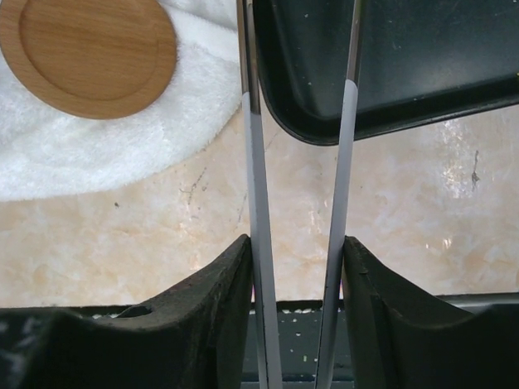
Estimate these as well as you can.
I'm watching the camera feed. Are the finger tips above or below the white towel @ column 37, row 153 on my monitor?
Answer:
below
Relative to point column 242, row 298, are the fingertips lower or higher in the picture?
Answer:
higher
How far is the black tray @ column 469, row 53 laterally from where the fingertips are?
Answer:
right: 10.3 centimetres
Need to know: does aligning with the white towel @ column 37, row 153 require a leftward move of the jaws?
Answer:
yes
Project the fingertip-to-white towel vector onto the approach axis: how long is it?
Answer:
8.8 centimetres
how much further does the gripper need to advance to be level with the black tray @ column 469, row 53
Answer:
12.7 centimetres
